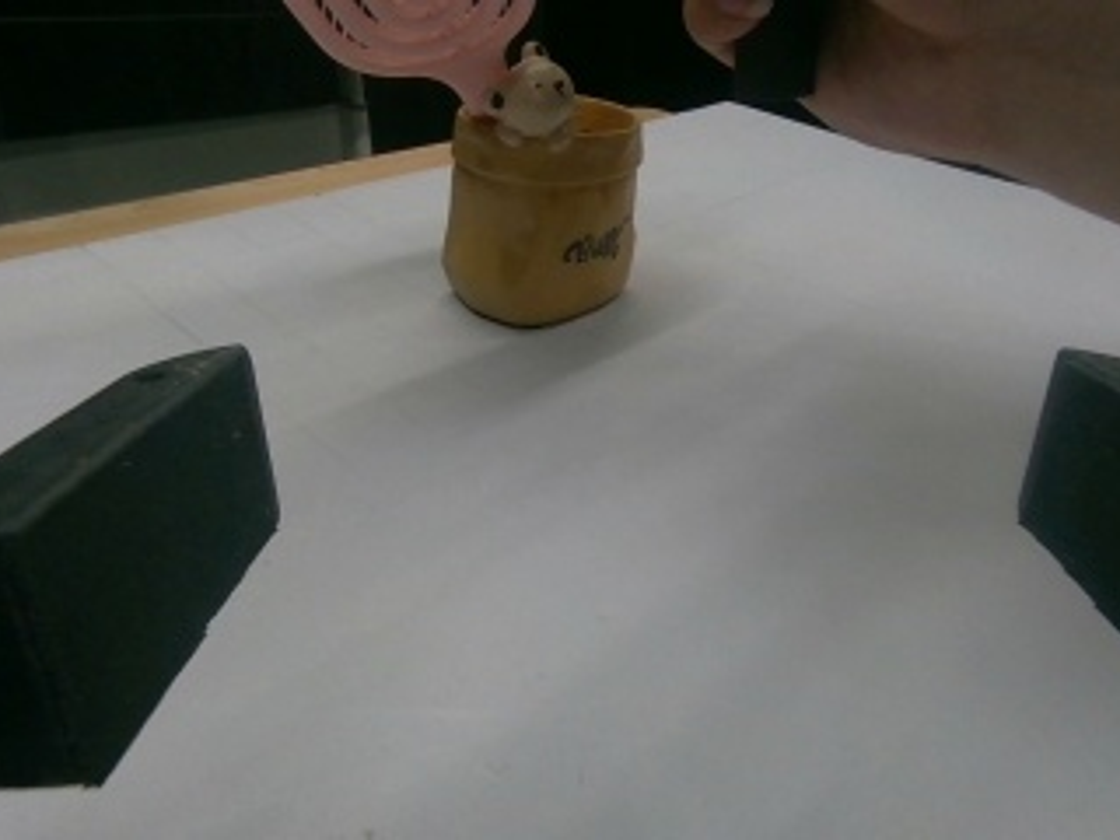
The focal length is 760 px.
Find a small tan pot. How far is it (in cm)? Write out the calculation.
Position in the image: (540, 236)
Edges: (451, 204), (633, 217)
Size in pixels = √((633 - 451)² + (217 - 204)²) = 182 px
Actual size ≈ 7.5 cm
Depth = focal length · actual size / size in pixels = 760 · 7.5 / 182 = 31.3 cm
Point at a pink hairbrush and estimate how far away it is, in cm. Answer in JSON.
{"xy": [435, 40], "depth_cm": 24.8}
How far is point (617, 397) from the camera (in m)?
0.28
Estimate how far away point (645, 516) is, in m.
0.23
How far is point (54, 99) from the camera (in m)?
1.38
